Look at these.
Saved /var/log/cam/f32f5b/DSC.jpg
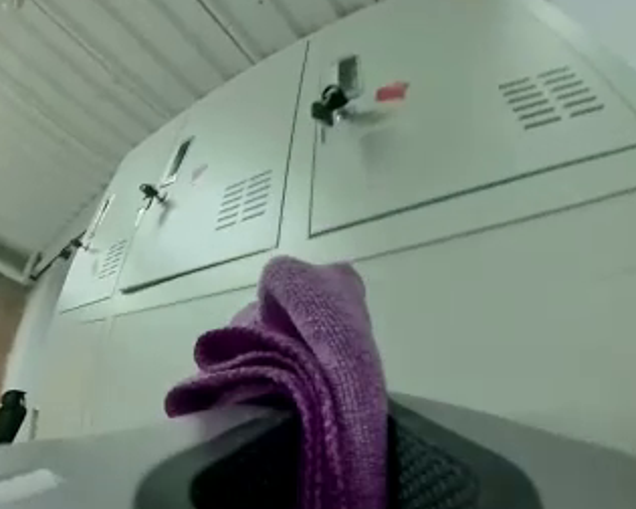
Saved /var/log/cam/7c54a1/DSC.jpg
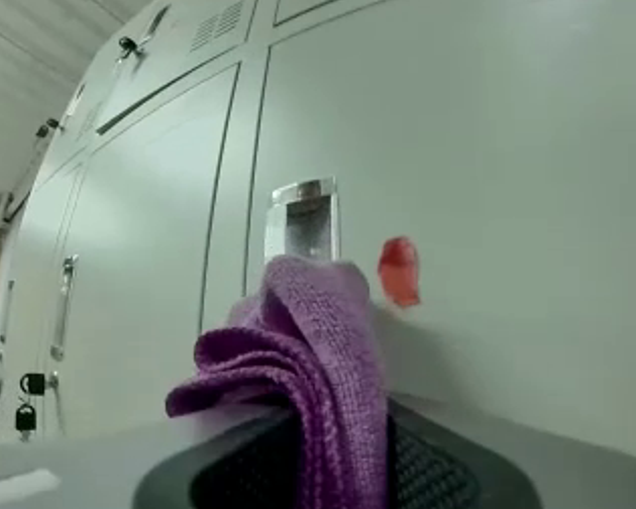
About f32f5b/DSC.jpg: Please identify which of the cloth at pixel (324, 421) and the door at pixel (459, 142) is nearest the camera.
It's the cloth.
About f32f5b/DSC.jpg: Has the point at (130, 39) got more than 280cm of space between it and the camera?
No.
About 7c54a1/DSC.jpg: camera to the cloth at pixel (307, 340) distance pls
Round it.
About 9cm.
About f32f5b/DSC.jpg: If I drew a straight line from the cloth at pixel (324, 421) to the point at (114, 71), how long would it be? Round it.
I'd say 220cm.
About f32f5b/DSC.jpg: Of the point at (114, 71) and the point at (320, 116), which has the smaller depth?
The point at (320, 116), I think.
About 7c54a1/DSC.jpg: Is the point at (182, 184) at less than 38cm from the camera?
Yes.
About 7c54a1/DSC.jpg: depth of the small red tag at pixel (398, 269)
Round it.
Maybe 13cm.
